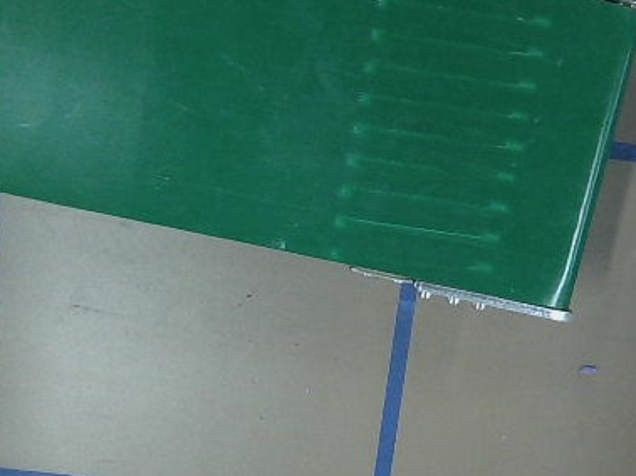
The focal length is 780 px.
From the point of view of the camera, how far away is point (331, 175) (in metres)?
0.380

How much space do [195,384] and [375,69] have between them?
8.70 inches

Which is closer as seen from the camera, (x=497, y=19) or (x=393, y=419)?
(x=497, y=19)

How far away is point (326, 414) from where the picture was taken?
0.471 meters

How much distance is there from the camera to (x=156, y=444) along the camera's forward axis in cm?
48.0

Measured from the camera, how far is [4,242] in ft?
1.537

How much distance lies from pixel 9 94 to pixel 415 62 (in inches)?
7.61

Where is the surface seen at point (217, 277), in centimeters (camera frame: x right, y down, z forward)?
(-5.9, 2.3, 46.3)

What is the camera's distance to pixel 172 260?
18.24 inches

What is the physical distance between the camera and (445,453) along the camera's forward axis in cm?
46.9

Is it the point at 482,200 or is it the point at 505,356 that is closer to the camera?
the point at 482,200

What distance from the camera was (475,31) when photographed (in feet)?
1.202

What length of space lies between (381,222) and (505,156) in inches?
2.69

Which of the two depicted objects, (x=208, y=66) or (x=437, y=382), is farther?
(x=437, y=382)

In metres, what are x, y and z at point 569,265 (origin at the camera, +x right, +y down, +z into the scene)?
(0.125, 0.014, 0.376)

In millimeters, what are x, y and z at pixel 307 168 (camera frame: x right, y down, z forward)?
(-5, -34, 380)

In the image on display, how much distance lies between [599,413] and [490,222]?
0.167m

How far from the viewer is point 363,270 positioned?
15.26 inches

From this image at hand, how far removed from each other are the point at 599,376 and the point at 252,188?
0.241 metres

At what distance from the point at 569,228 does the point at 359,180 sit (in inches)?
4.18

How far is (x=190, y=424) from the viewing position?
477mm
